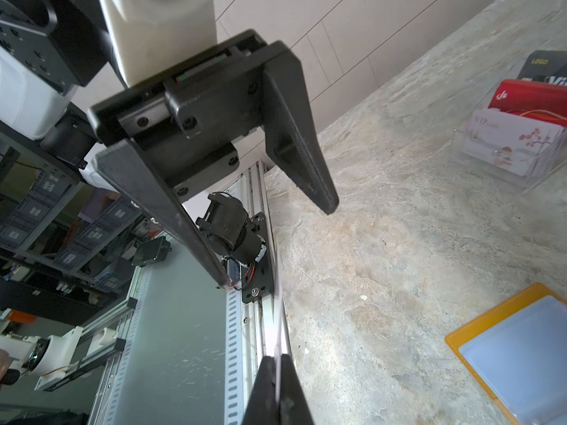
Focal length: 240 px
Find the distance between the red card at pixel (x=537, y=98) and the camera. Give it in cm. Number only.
30.3
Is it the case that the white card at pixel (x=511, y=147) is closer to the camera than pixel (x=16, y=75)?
Nope.
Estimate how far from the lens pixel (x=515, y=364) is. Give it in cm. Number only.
22.5
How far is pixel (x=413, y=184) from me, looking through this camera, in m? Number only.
0.400
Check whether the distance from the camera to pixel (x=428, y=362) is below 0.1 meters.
Nope.
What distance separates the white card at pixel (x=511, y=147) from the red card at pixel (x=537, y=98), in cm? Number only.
5.1
